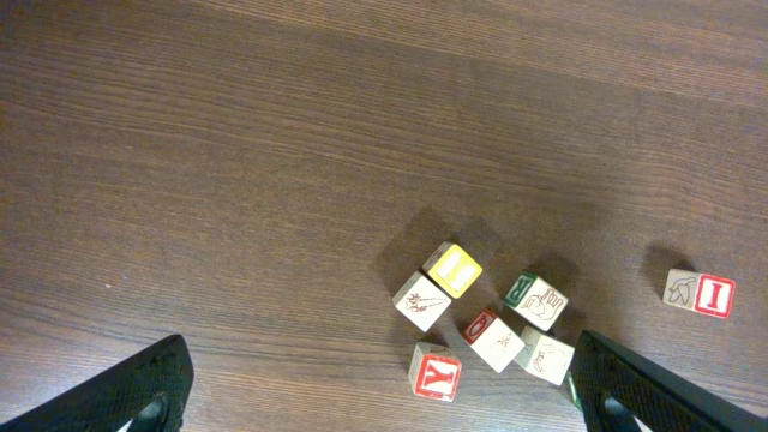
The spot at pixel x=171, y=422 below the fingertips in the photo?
Yes.
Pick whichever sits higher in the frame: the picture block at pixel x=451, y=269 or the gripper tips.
The picture block at pixel x=451, y=269 is higher in the frame.
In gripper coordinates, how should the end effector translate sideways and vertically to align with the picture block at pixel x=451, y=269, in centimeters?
To center the picture block at pixel x=451, y=269 on the tool axis, the gripper moves 4.9 centimeters right and 8.8 centimeters down.
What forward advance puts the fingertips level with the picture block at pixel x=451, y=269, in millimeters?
Approx. 169 millimeters.
